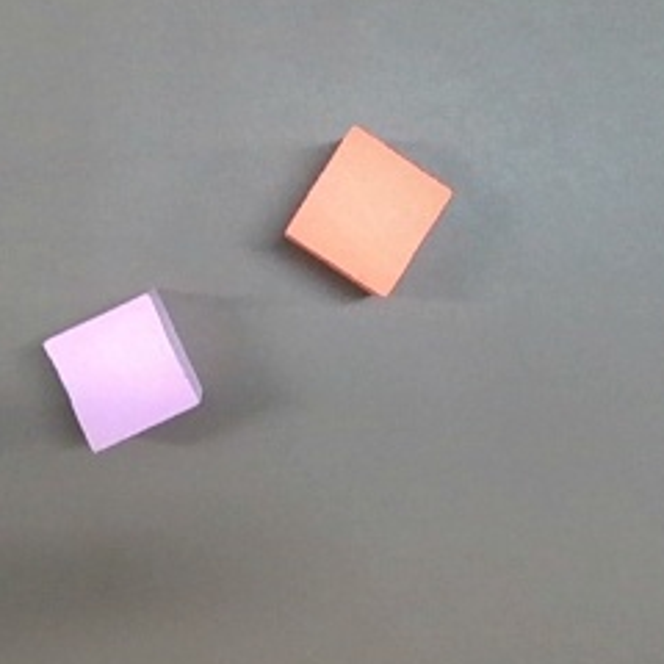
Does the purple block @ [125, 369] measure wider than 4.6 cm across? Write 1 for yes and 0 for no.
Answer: 1
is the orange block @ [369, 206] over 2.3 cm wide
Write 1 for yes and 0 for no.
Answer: 1
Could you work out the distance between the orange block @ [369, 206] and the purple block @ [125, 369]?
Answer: roughly 14.3 cm
